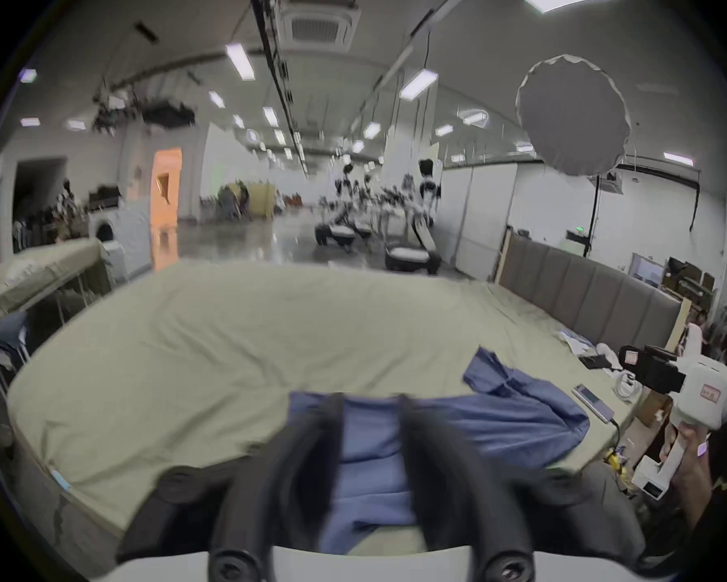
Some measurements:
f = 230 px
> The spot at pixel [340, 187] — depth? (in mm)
The distance from the camera to the spot at pixel [340, 187] is 3713 mm.
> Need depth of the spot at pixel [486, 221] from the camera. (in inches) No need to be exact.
The distance between the lens and the spot at pixel [486, 221] is 114 in.
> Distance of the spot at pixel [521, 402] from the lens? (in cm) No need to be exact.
From where the picture was taken, the spot at pixel [521, 402] is about 35 cm away.
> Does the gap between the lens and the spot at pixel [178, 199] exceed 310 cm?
yes
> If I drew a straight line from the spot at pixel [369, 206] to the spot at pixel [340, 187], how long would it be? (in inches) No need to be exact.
Measured in 3D, the distance from the spot at pixel [369, 206] to the spot at pixel [340, 187] is 56 in.
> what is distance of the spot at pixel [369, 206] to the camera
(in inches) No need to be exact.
Along the camera's viewing axis, the spot at pixel [369, 206] is 197 in out.
